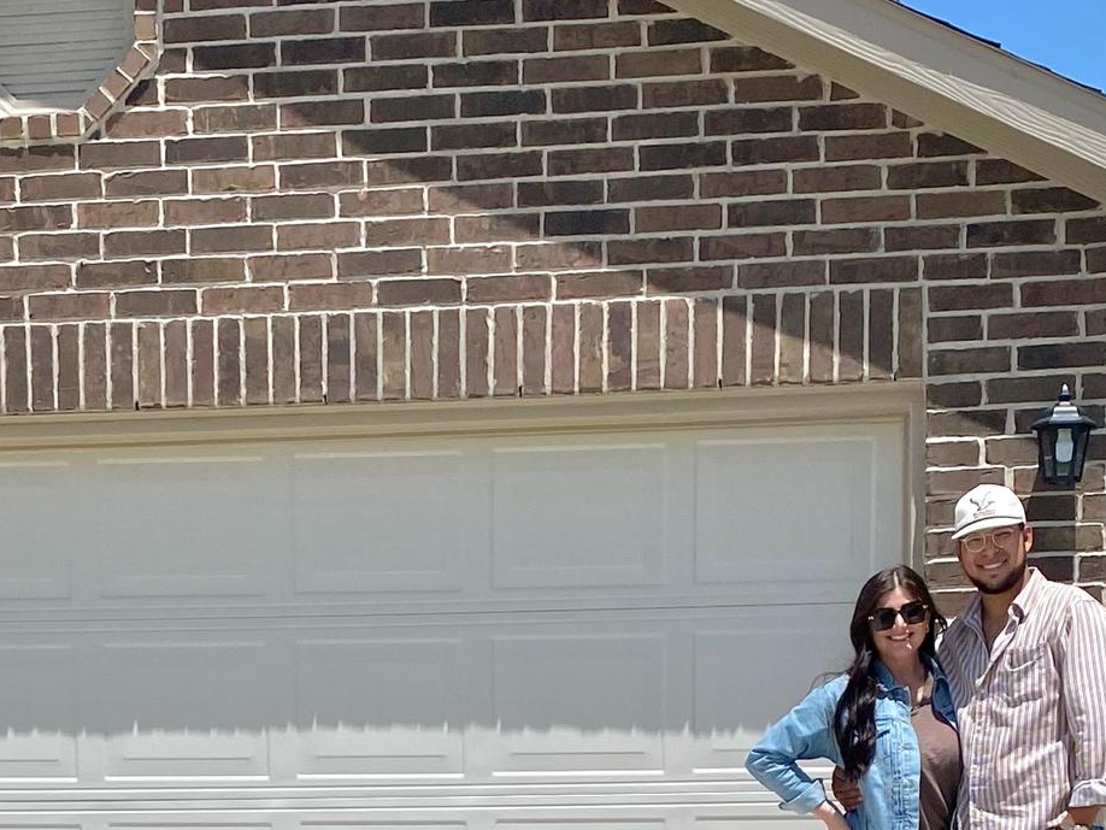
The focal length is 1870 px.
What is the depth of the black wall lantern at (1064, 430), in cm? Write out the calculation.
Edge pixels: (1072, 389), (1047, 487)
Real span ≈ 29.0 cm
Apparent span = √((1072 - 1047)² + (487 - 389)²) = 101 px
Distance = focal length × real span / apparent span = 1870 × 29.0 / 101 = 536.9 cm
